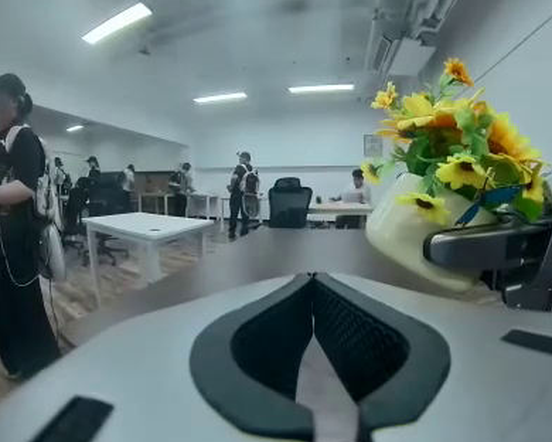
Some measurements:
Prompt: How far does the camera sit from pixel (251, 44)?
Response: From the viewpoint of this photo, pixel (251, 44) is 278.4 cm away.

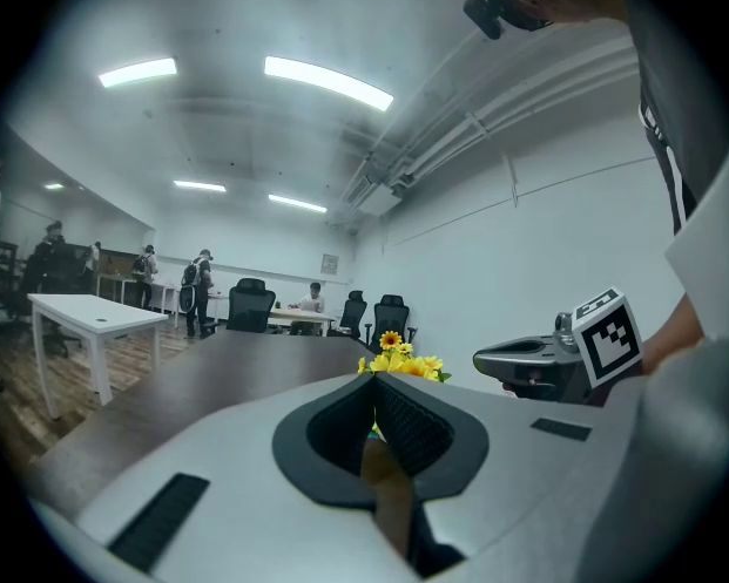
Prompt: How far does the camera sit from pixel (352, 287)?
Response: From the viewpoint of this photo, pixel (352, 287) is 488.9 cm away.

